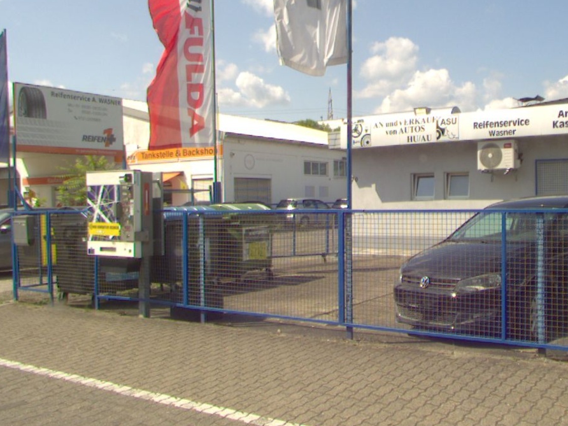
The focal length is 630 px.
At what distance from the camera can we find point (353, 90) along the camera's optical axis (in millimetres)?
6266

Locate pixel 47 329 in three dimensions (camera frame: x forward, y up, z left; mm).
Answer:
(7520, -1263, 2629)

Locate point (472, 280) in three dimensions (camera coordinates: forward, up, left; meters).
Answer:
(5.67, -0.61, -1.76)

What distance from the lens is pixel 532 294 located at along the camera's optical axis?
5968mm

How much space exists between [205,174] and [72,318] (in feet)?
77.6

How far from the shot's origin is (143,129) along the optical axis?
34.4 meters

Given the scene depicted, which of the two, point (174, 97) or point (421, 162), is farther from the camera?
point (421, 162)

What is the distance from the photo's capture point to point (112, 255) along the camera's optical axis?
811 centimetres

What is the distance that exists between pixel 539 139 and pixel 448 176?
2610 mm

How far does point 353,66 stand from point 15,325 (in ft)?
16.5

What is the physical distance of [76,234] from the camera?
29.9ft

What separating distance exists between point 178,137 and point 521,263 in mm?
9194

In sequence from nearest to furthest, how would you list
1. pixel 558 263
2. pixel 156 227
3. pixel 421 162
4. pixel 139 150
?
1. pixel 558 263
2. pixel 156 227
3. pixel 421 162
4. pixel 139 150

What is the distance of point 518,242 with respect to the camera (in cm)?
511

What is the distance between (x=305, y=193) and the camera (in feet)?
117

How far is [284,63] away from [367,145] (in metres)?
10.1

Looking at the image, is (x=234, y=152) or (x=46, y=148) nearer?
(x=46, y=148)

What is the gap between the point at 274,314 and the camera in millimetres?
8410

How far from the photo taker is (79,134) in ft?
35.8

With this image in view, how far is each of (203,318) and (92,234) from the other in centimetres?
191

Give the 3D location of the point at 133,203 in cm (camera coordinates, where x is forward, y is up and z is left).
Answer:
(789, 11, 178)

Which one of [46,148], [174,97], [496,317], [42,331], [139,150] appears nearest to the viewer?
[496,317]

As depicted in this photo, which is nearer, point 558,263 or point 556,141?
point 558,263
